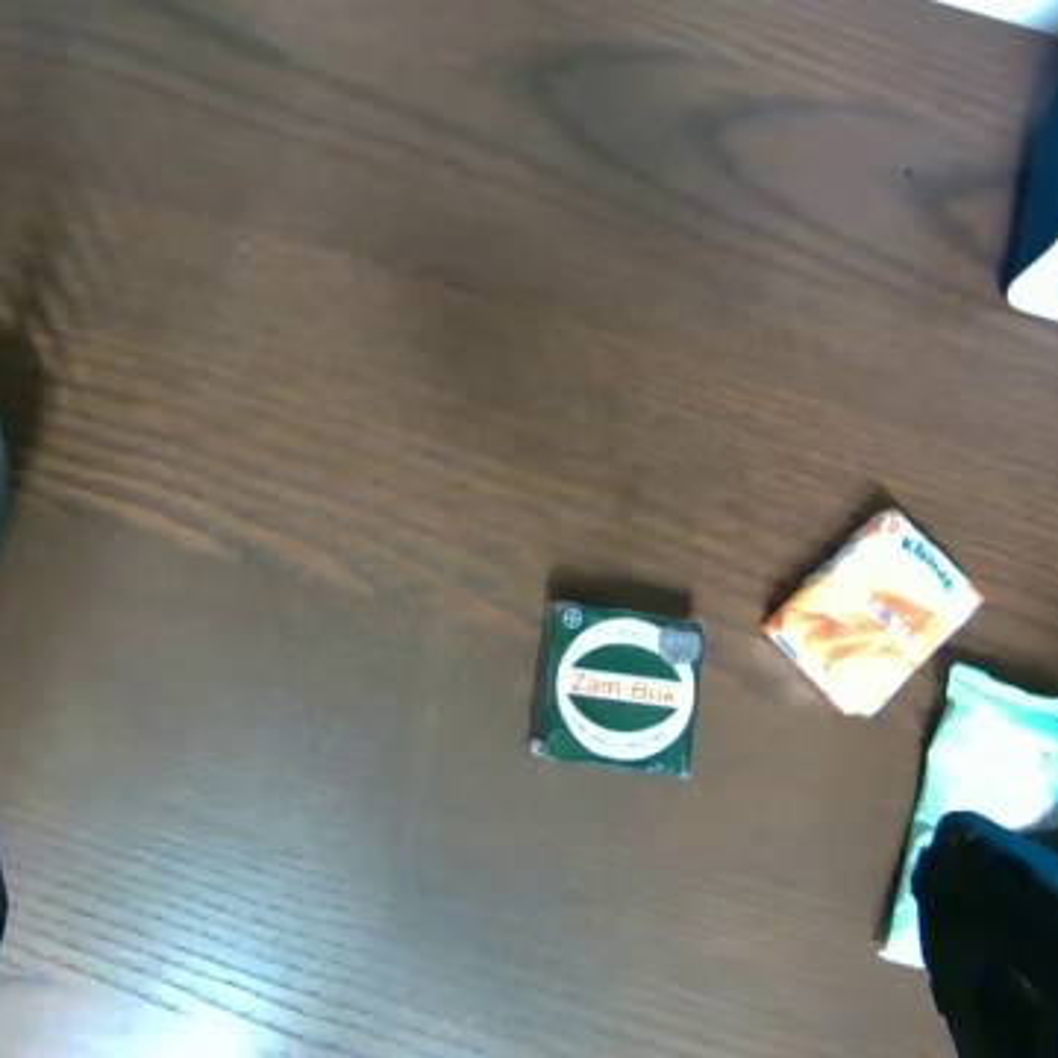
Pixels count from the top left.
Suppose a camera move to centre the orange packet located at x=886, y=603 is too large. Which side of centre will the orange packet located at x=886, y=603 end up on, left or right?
left
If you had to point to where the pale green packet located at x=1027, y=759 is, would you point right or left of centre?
right
